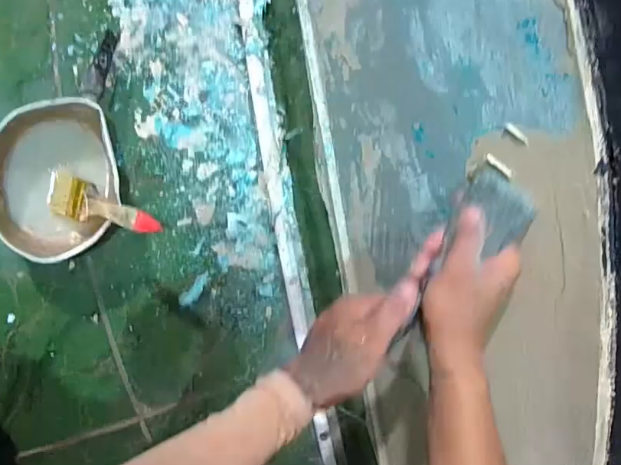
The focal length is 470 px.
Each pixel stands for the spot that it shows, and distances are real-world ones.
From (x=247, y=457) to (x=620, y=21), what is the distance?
0.41 m

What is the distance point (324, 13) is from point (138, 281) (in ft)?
1.35

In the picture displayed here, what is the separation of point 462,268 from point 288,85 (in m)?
0.40

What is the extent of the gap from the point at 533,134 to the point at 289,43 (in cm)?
38.9

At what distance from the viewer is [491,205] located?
1.212ft

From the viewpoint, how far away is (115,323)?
1.880ft

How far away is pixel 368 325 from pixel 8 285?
455mm

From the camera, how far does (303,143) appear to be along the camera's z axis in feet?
2.10

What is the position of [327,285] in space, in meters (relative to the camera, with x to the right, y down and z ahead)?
(0.024, 0.077, 0.695)

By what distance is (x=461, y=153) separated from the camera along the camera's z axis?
40.1 centimetres

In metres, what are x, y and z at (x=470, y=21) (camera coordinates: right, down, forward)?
(0.131, -0.176, 0.350)

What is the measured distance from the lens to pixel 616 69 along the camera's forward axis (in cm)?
26.7

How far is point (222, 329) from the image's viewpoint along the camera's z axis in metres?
0.65

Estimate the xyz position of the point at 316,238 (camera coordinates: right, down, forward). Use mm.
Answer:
(9, 8, 680)

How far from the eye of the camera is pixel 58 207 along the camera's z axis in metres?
0.51

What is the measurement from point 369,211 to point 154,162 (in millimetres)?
284

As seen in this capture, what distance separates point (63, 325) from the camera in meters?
0.54

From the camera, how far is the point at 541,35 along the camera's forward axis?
297 mm
